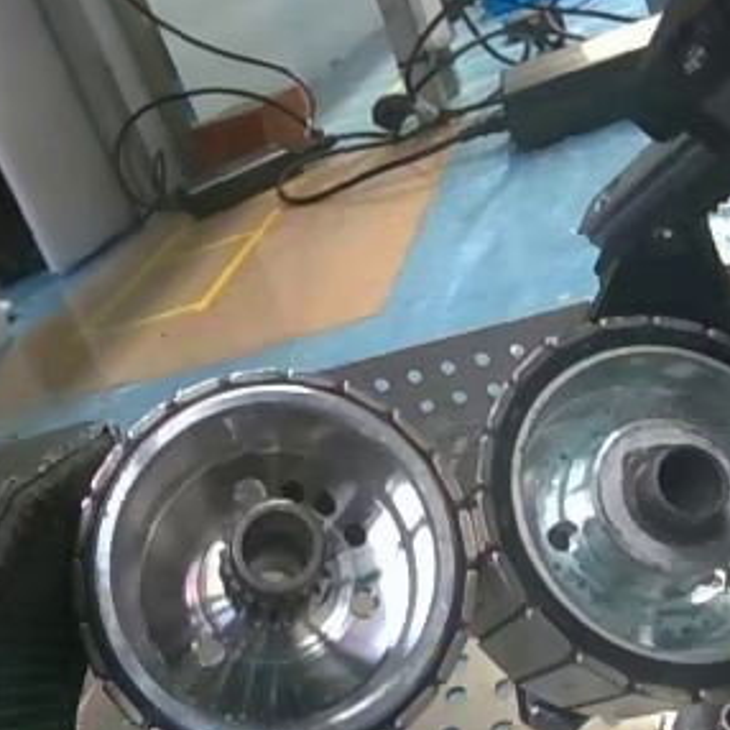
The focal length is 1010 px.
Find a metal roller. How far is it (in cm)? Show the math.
Pixel: (274, 580)
Edges: (81, 612), (457, 537)
Size in pixels = √((457 − 81)² + (612 − 537)²) = 383 px
True size ≈ 3.2 cm
Distance = focal length × true size ÷ size in pixels = 1010 × 3.2 ÷ 383 = 8.4 cm
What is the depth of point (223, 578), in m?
0.089
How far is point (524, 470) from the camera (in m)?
0.093
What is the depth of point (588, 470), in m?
0.093
